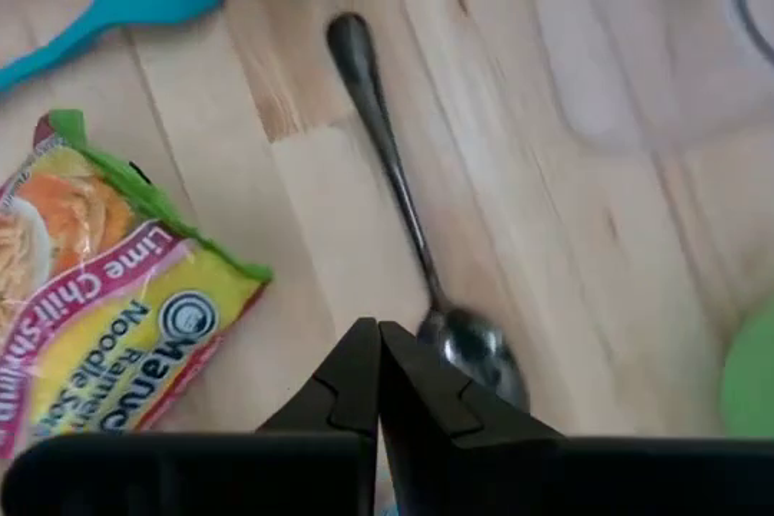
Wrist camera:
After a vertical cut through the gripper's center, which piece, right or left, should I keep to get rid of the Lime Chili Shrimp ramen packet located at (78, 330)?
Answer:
Right
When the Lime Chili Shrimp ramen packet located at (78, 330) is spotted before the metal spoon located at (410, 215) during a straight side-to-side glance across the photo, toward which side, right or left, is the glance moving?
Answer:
Right
